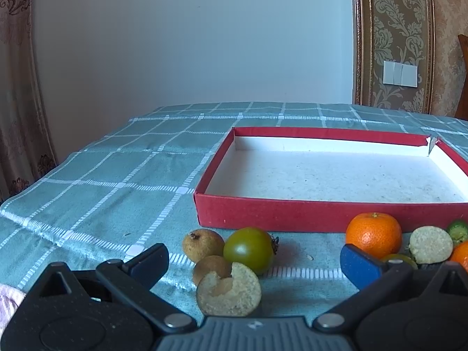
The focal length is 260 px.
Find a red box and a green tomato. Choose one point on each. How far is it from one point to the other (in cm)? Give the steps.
Red box: pixel (269, 179), depth ≈ 29.2 cm
Green tomato: pixel (251, 247), depth ≈ 16.4 cm
Gap in the image plane ≈ 4.9 cm
Depth gap = 29.2 − 16.4 = 12.8 cm
Total distance = √(gap in the image plane² + depth gap²) = √(4.9² + 12.8²) = 13.7 cm
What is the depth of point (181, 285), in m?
0.167
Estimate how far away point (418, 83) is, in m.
0.841
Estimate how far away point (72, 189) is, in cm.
29.3
